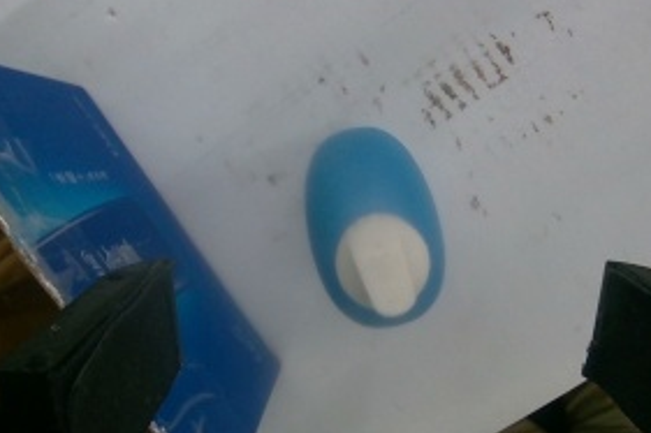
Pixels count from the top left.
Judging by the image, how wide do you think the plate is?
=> not visible
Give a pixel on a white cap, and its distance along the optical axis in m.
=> 381,260, 0.168 metres
